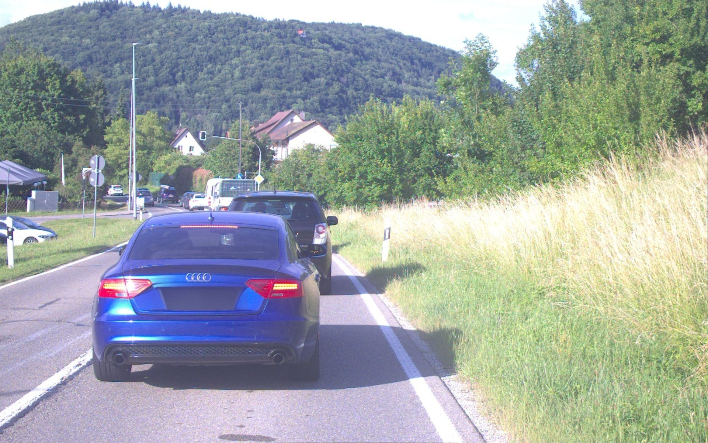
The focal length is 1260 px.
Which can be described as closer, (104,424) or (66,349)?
(104,424)

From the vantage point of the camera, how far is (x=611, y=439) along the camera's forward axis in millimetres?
7160

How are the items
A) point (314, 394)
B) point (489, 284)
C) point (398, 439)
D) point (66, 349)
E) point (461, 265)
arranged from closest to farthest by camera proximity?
1. point (398, 439)
2. point (314, 394)
3. point (66, 349)
4. point (489, 284)
5. point (461, 265)

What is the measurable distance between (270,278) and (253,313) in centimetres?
30

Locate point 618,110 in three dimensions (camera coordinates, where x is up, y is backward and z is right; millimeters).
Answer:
(2250, -26964, 5705)

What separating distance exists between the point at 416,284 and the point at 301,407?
10351mm

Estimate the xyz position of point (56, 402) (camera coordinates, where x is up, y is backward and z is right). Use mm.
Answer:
(-1370, -9378, -2193)

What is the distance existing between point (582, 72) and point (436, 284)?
53.4ft

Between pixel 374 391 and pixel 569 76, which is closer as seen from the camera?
pixel 374 391

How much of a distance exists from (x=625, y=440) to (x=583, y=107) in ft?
71.2

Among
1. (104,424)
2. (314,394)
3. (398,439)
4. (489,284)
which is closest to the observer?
(398,439)

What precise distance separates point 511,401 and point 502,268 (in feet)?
42.4

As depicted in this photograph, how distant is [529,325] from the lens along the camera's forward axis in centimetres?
1259

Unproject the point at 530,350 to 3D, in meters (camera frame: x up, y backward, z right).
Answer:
(-1.14, -10.82, 1.53)

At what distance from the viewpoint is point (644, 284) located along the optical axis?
12.8 metres

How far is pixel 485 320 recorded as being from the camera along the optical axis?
1330 cm

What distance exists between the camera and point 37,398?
9.48 meters

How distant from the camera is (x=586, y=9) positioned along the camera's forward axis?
42.3 meters

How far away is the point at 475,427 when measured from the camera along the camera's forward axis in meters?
8.58

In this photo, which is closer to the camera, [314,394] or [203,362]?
[203,362]

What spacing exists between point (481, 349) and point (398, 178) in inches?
2222

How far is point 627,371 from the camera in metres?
10.2

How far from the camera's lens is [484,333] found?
41.8ft
